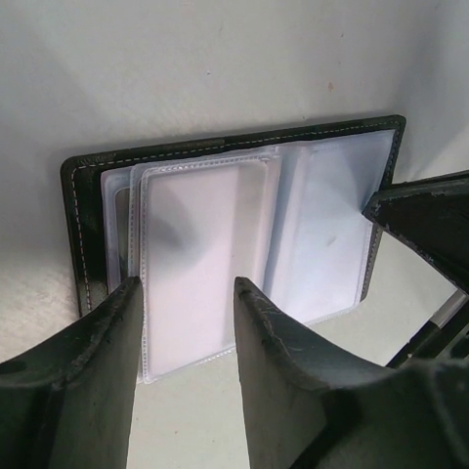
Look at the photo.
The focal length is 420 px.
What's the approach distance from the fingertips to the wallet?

About 2.3 centimeters along the axis.

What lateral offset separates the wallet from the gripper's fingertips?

Approximately 0.3 centimeters to the right.

